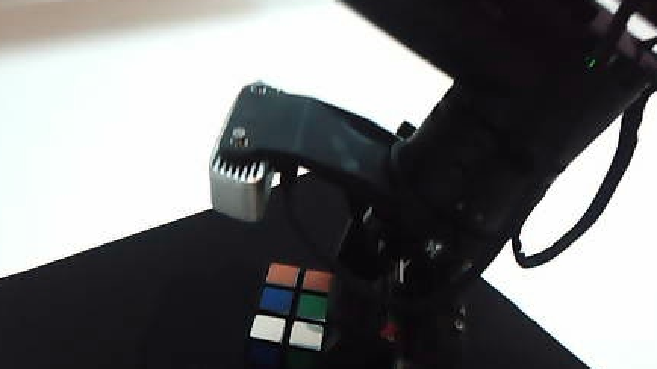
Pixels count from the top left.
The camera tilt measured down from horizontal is 37 degrees.
